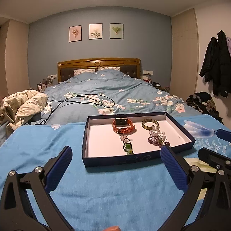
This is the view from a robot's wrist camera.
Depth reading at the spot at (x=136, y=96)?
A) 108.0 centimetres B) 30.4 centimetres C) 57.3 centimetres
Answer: A) 108.0 centimetres
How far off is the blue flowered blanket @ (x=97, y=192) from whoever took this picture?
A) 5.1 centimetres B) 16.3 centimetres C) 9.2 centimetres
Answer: B) 16.3 centimetres
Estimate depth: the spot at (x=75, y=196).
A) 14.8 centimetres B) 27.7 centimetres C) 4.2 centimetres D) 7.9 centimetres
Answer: A) 14.8 centimetres
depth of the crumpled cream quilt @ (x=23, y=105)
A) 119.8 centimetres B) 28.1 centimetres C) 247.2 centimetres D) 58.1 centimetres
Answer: D) 58.1 centimetres
